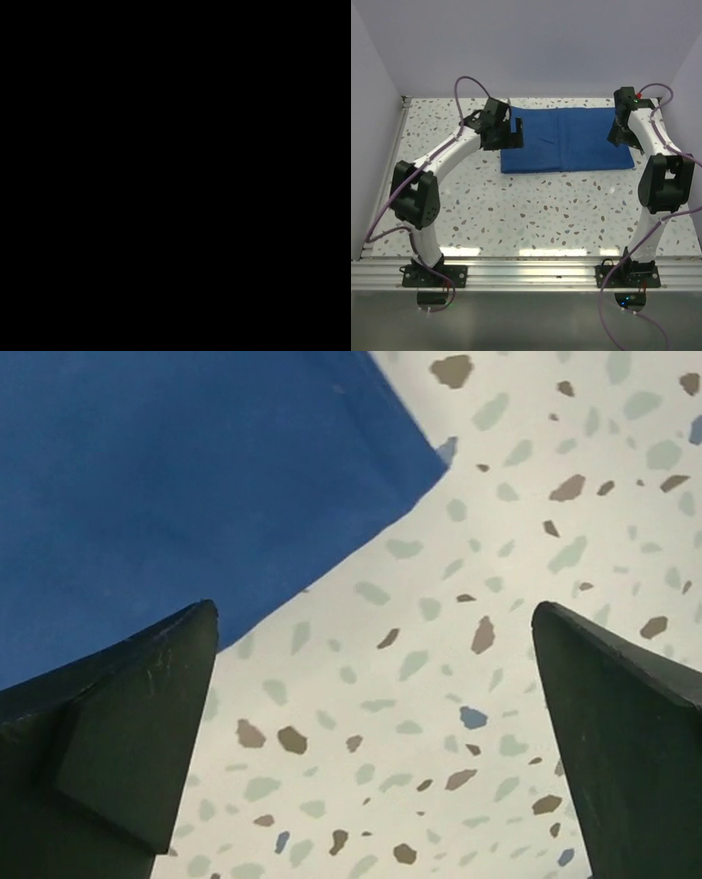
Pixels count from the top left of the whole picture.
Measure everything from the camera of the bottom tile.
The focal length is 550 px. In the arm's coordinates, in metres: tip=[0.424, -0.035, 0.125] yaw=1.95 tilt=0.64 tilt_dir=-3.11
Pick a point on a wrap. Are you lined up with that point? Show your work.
Wrap: pixel (103, 389)
Spot straight below the gripper: (322, 528)
Error right in the image ≈ -0.080 m
Error up in the image ≈ 0.060 m
Image right, in the arm's axes = (cos(yaw), sin(yaw)) = (cos(1.95), sin(1.95)) = (-0.370, 0.929)
Image up, in the arm's axes = (-sin(yaw), cos(yaw)) = (-0.929, -0.370)
Move = error right * image right + error up * image up = -0.080 * (-0.370, 0.929) + 0.060 * (-0.929, -0.370) = (-0.026, -0.097) m
Target = tip + move = (0.424, -0.035) + (-0.026, -0.097) = (0.398, -0.132) m
Length of the move = sqrt((-0.026)^2 + (-0.097)^2) = 0.100 m
Lined up (within 0.02 m)? 0.100 >= 0.02, so no
